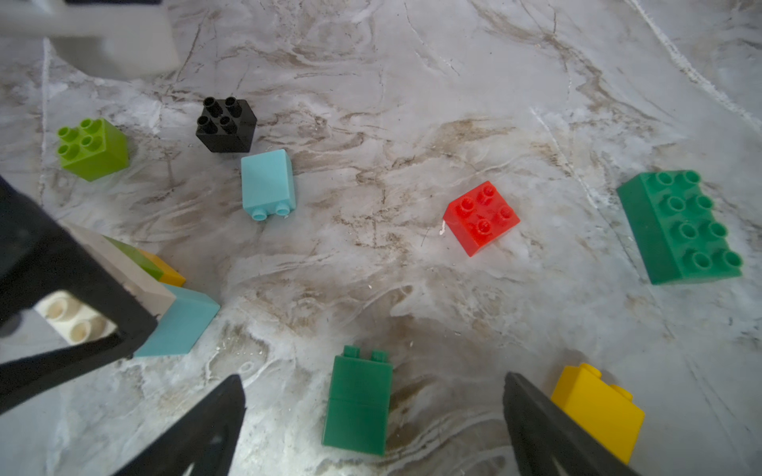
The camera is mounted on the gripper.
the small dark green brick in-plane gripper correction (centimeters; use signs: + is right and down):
(-0.9, 4.4)
